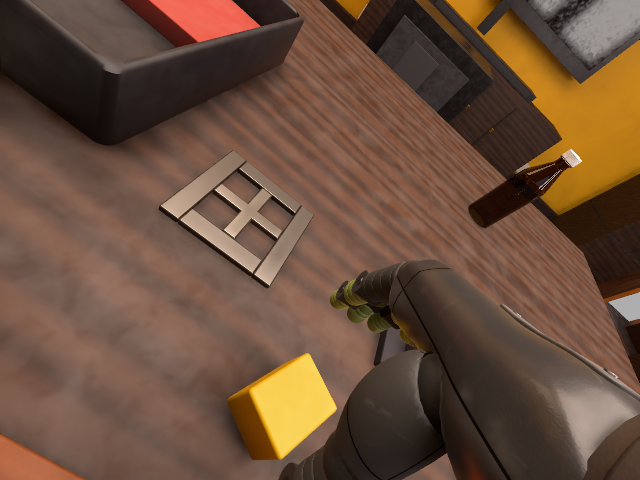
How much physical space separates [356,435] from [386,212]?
461 millimetres

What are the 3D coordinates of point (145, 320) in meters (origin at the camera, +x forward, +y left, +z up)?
(0.247, 0.140, -0.065)

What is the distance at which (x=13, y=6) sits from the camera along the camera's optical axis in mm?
231

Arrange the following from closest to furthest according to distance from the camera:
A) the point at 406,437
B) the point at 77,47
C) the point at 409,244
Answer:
the point at 406,437, the point at 77,47, the point at 409,244

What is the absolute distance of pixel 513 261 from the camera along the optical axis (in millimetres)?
734

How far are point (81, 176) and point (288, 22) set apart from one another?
1.282 feet

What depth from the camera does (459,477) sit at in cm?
7.2

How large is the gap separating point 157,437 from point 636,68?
4.356 meters

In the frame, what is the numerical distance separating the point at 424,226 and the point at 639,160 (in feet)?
13.891

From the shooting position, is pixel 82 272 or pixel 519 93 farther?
pixel 519 93

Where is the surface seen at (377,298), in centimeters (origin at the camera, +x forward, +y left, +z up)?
(16.5, -3.1, -3.2)

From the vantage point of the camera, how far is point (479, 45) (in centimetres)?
273.6

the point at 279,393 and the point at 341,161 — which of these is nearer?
the point at 279,393

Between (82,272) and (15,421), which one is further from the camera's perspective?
(82,272)

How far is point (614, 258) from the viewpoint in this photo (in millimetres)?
3184

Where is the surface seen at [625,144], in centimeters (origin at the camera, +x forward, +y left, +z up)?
(320.4, -319.0, 99.7)

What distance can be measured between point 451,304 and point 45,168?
333 mm

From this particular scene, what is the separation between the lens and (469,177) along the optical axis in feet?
2.857

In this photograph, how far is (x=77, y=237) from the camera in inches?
9.84

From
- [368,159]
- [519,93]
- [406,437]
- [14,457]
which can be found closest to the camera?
[406,437]

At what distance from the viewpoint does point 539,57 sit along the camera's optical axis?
118.40 inches

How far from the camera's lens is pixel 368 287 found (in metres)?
0.168

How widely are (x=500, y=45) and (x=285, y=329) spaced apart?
386.6cm
